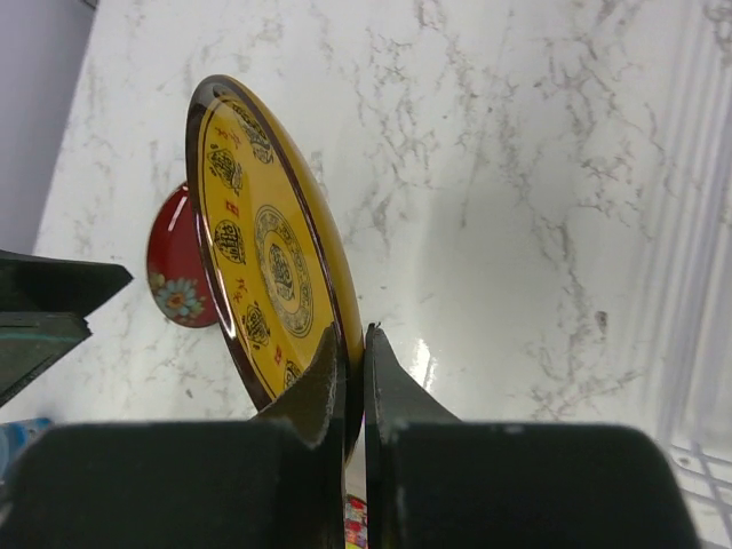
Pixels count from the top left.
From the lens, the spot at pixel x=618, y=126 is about 313 millimetres away.
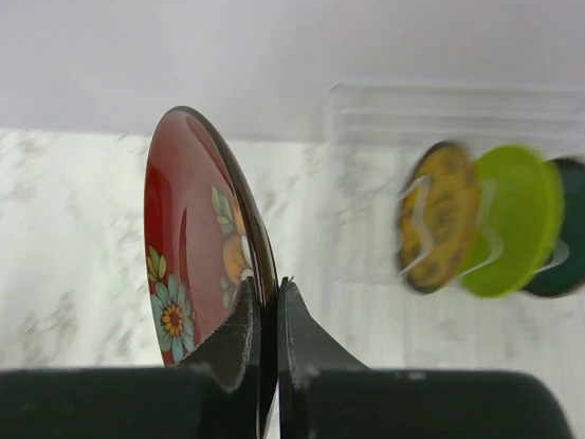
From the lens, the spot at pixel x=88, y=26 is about 390 millimetres away.
